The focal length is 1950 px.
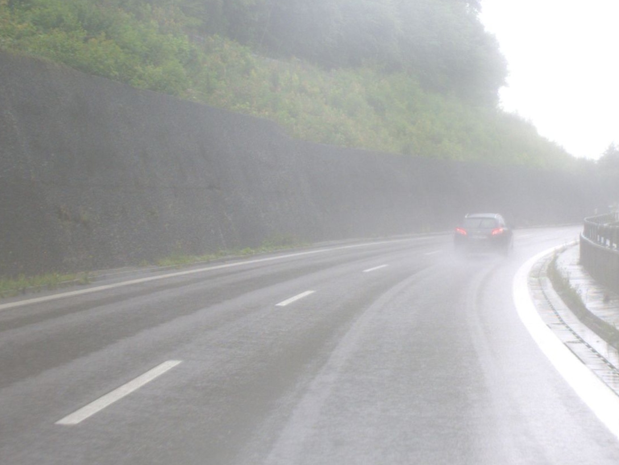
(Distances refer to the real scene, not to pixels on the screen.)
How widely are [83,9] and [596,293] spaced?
38.8 metres

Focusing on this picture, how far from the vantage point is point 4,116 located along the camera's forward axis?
1547 inches

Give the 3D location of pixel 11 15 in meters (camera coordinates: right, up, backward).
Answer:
(-6.78, 4.90, -44.68)

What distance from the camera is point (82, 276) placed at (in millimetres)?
38128

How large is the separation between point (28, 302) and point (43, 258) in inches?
303

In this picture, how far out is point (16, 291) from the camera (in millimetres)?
32626

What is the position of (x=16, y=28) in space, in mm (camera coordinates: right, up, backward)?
(-6496, 4510, -43622)

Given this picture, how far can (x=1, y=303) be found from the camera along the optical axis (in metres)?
30.2

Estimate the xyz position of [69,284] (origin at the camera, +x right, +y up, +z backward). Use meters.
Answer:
(-4.47, -0.97, -36.60)

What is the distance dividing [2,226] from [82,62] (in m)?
12.6

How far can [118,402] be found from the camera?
51.3 ft

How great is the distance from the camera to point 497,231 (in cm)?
6222

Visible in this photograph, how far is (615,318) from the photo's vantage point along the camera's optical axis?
26011 millimetres

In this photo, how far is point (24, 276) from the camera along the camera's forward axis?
3419cm

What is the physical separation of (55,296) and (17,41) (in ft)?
40.5

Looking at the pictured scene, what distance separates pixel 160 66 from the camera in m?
68.1
